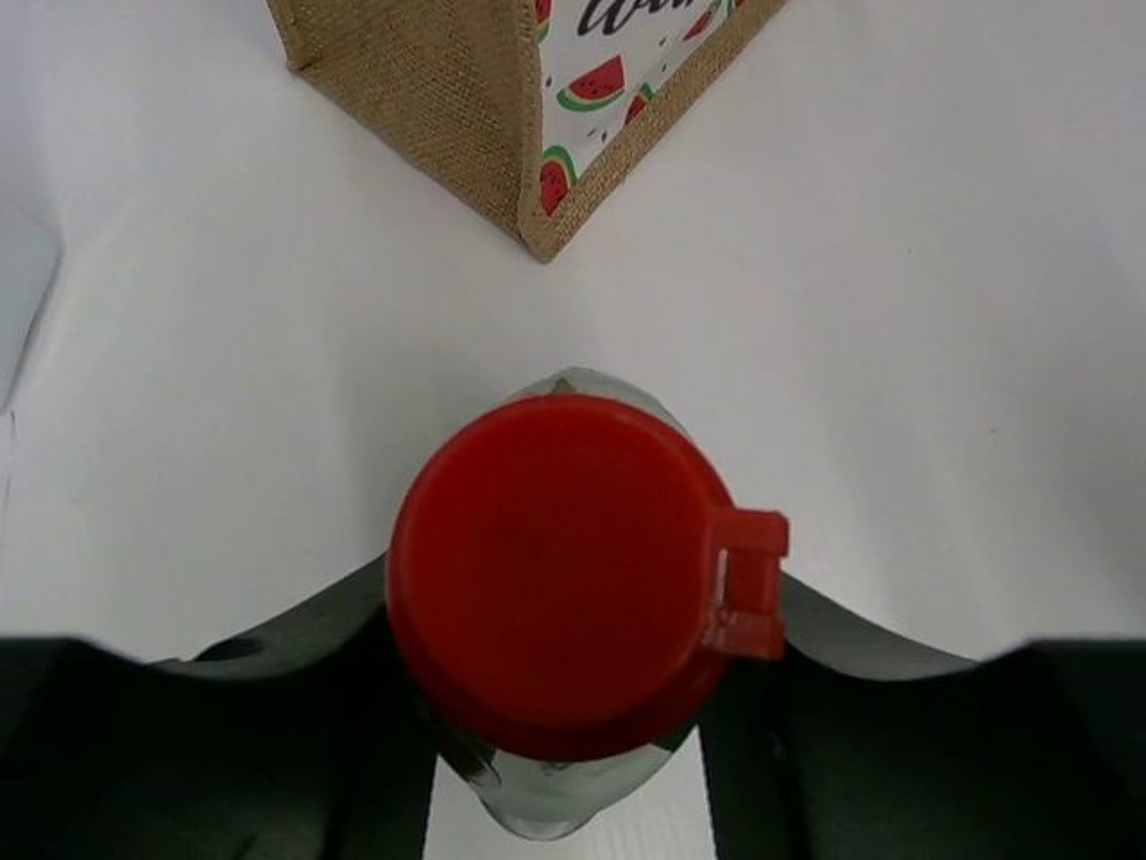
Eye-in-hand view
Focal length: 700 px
Find the real distance, not the image one, between the red cap at <579, 577> and the canvas bag at <527, 103>.
a: 17.0 cm b: 25.7 cm c: 38.9 cm

a

To grasp the red cap, what opening width is needed?
a: 5.7 cm b: 3.8 cm

b

Please report the distance between the lens and the red cap.
a: 7.1 cm b: 14.7 cm

a

Range to the canvas bag?
a: 20.0 cm b: 37.7 cm c: 71.1 cm d: 134.1 cm

a

